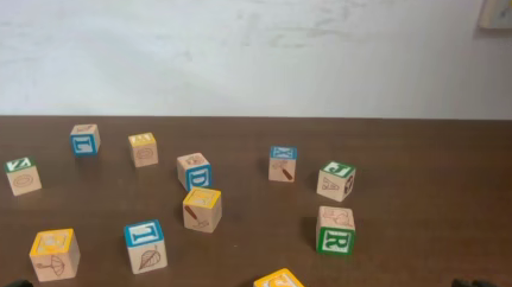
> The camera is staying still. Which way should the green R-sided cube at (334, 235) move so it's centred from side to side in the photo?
Left.
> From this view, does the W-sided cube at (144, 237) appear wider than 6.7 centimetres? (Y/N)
N.
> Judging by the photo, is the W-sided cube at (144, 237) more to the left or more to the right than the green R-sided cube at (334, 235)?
Left.
